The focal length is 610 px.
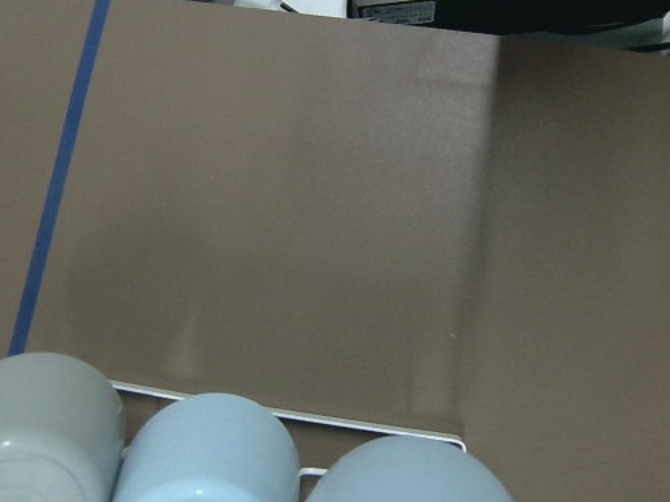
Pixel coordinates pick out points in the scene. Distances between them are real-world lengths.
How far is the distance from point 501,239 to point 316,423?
14.6cm

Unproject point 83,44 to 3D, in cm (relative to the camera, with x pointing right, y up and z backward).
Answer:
(-15.9, 13.1, -38.7)

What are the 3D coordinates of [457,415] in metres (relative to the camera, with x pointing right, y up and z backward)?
(0.067, -0.090, -0.336)

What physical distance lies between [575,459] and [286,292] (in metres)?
0.181

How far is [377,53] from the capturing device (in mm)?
363

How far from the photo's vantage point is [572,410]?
0.329 m

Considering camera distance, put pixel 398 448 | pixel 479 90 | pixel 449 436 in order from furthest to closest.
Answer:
pixel 479 90
pixel 449 436
pixel 398 448

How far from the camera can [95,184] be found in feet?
1.235

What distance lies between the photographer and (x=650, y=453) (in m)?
0.322

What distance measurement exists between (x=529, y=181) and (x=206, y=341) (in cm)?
20.7

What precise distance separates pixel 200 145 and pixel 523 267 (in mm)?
204

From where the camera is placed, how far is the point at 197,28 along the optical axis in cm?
37.9

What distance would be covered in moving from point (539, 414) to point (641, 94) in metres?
0.190

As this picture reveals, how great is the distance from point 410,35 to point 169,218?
0.595ft

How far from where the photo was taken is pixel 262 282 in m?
0.357

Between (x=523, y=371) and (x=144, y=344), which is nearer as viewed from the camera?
(x=523, y=371)

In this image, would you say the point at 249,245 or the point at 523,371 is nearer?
the point at 523,371

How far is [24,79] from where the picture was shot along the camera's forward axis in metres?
0.390

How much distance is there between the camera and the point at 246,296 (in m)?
0.357

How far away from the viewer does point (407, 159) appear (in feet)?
1.163

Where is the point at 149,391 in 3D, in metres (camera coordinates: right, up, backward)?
(-0.105, -0.080, -0.351)

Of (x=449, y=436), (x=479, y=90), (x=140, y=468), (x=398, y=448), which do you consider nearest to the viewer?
(x=398, y=448)
